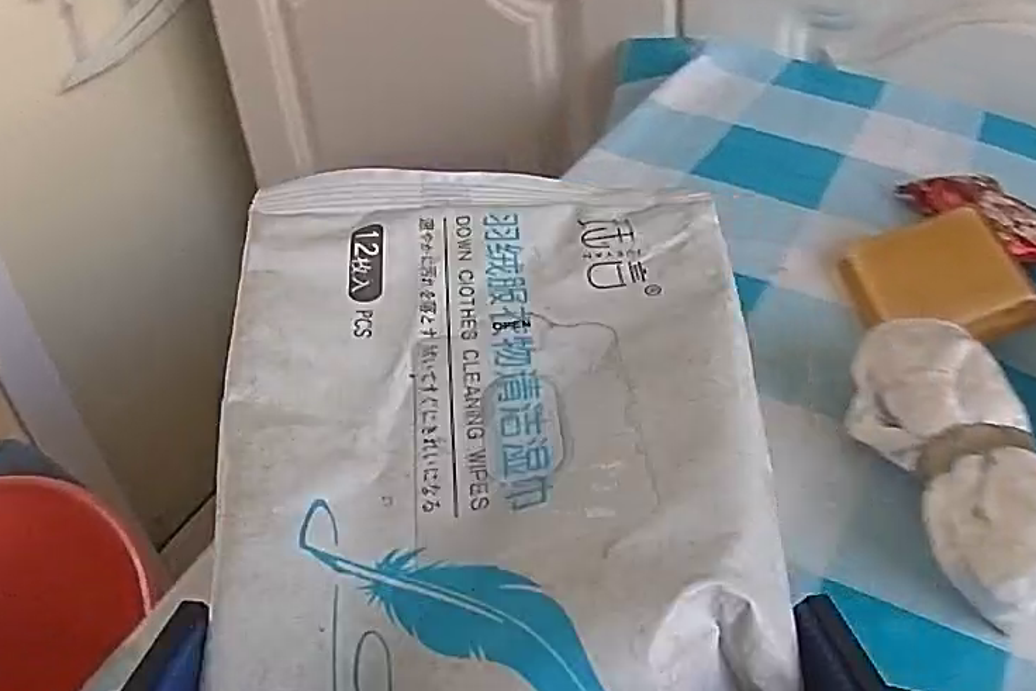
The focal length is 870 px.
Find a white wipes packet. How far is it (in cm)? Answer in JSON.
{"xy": [504, 639], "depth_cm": 9.9}
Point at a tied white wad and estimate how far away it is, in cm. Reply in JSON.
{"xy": [933, 404], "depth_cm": 21.3}
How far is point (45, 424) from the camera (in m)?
0.695
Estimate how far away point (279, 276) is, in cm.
13.3
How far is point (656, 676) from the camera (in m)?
0.096
